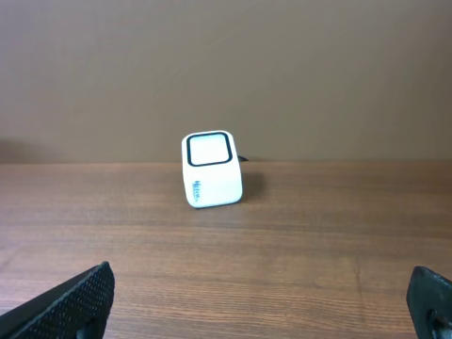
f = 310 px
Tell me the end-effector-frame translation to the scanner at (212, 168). Left 7.7cm / down 12.5cm / forward 36.0cm.
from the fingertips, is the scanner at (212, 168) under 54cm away Yes.
